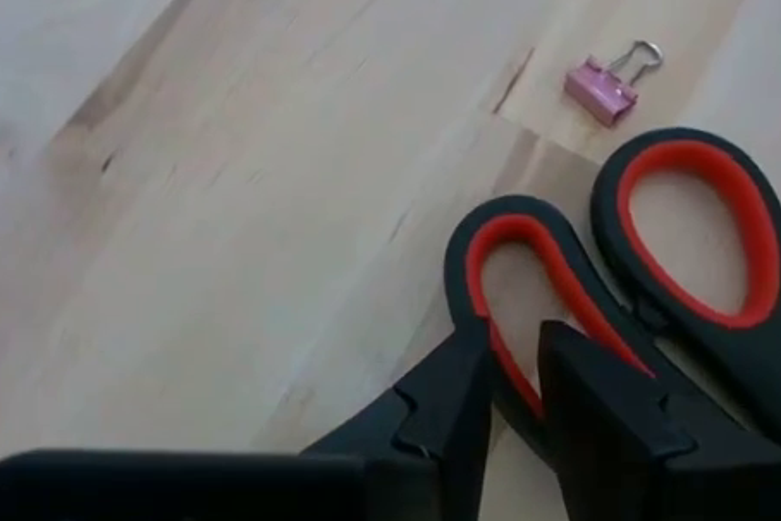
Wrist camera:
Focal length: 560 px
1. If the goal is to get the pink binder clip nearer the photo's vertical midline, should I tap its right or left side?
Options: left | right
right
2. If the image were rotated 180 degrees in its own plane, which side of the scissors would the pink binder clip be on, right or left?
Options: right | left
right
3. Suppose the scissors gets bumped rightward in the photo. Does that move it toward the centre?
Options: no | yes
no
